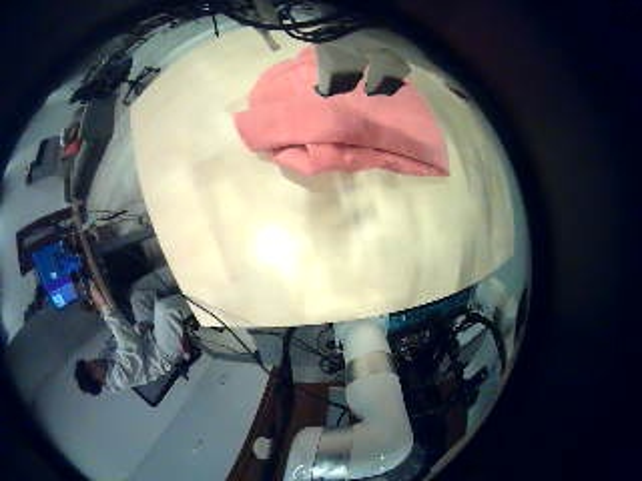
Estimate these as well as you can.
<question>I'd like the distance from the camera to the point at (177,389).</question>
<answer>130.0cm</answer>
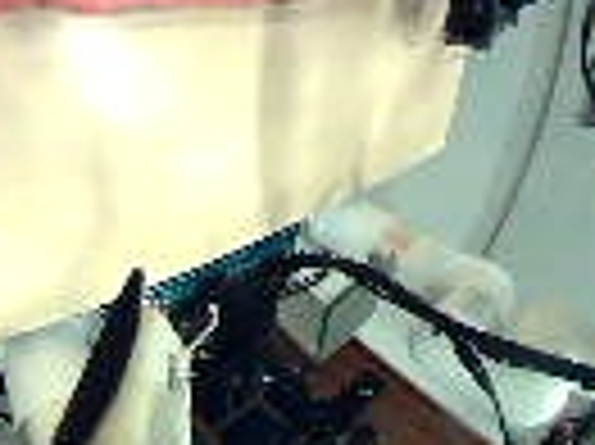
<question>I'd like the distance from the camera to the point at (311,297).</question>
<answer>133.6cm</answer>
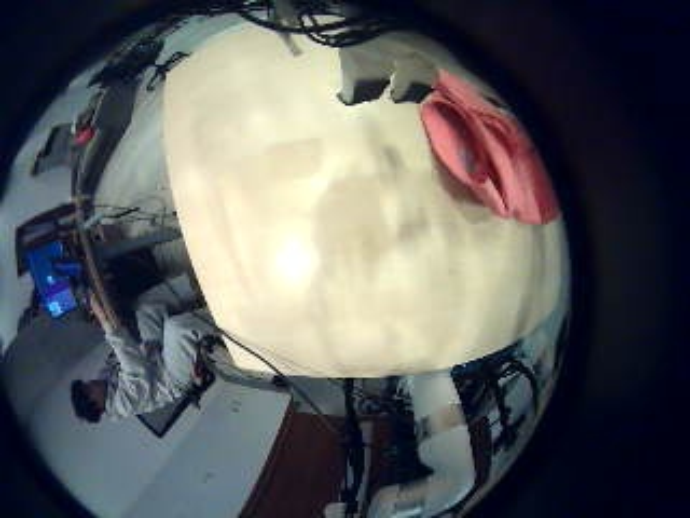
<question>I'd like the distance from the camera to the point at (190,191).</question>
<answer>21.5cm</answer>
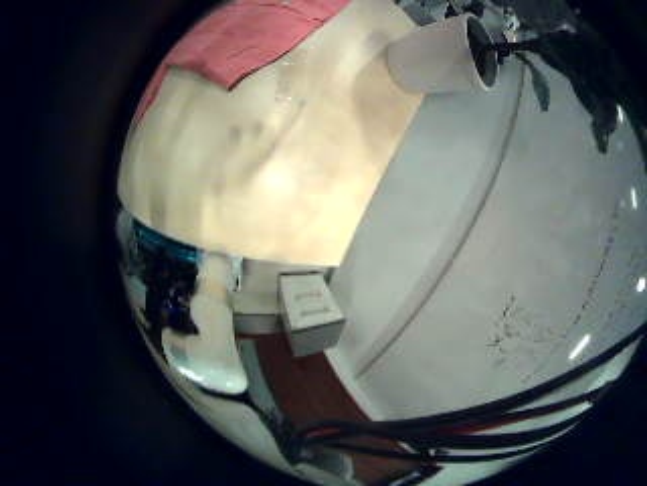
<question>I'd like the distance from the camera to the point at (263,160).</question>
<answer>22.5cm</answer>
